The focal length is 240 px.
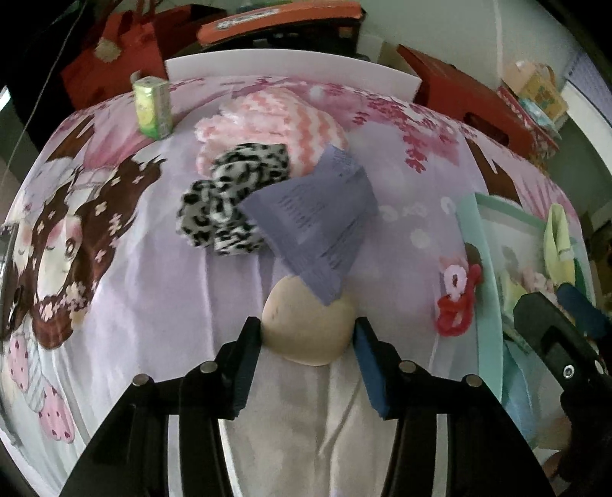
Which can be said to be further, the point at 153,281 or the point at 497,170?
the point at 497,170

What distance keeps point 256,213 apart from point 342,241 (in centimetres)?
4.8

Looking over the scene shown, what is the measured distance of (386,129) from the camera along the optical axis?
8.58 inches

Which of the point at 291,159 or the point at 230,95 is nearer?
the point at 291,159

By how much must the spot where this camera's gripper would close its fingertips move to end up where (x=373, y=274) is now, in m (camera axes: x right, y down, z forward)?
(0.045, -0.027, 0.019)

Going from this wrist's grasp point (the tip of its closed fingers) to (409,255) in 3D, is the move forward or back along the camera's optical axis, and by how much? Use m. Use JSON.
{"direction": "forward", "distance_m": 0.028}

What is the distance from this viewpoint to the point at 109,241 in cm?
13.5

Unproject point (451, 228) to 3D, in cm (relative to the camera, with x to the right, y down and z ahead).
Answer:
(12.8, -3.0, 17.6)

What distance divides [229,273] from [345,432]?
11.9 centimetres

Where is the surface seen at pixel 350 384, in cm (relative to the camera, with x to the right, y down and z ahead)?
(2.6, 7.0, 12.1)

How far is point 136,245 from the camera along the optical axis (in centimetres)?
13.6

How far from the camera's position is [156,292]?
12.6 cm

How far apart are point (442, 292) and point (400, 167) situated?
121 mm

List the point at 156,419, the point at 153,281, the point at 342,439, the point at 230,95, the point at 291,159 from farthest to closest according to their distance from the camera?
the point at 230,95 > the point at 291,159 > the point at 153,281 > the point at 342,439 > the point at 156,419

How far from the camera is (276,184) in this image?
9.7cm

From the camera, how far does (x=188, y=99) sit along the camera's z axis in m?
0.213

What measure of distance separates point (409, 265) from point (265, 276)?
9.9cm

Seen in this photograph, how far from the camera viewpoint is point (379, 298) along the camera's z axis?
0.144 m

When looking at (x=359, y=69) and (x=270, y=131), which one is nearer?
(x=270, y=131)

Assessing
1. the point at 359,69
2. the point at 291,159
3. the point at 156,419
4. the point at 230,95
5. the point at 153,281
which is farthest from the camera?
the point at 359,69

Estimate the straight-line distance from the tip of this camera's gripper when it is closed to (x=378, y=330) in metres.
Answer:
0.046

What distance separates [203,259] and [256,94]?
0.557ft

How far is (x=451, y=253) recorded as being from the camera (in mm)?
165

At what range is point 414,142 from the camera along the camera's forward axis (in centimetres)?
21.7

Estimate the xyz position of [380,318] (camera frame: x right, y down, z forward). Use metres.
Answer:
(0.047, 0.034, 0.138)

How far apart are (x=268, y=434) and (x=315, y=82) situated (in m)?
0.372

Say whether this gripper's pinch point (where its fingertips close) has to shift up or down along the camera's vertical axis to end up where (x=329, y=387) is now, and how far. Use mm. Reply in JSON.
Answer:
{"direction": "down", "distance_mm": 36}
